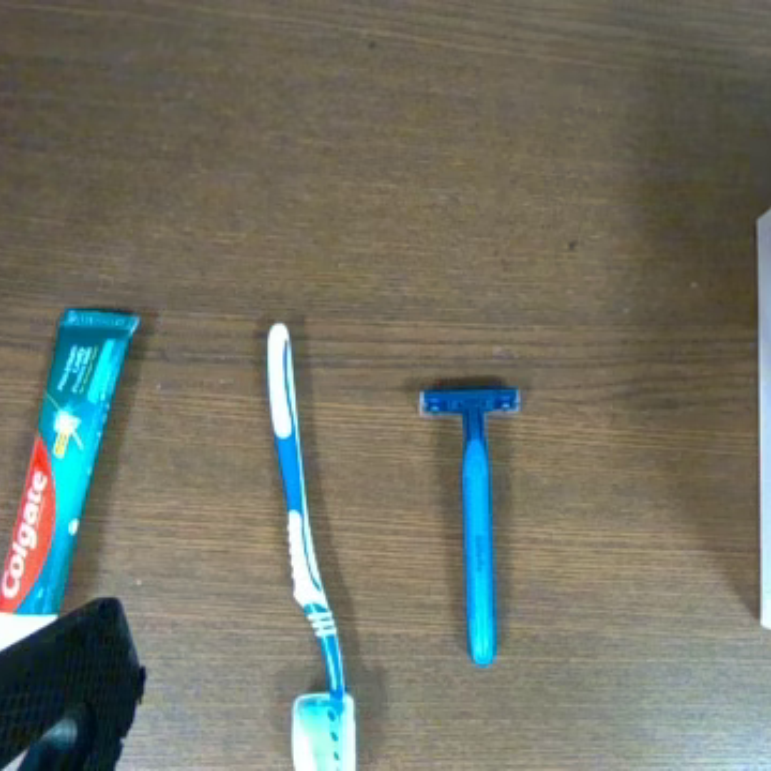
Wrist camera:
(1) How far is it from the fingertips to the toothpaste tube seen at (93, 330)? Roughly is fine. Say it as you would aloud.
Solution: Twenty-six centimetres
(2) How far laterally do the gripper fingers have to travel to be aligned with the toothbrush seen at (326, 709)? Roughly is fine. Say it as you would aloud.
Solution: Left six centimetres
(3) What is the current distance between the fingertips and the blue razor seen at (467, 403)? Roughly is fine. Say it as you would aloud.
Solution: Twenty centimetres
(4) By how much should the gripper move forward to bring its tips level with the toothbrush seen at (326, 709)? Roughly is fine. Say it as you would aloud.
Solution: Twelve centimetres
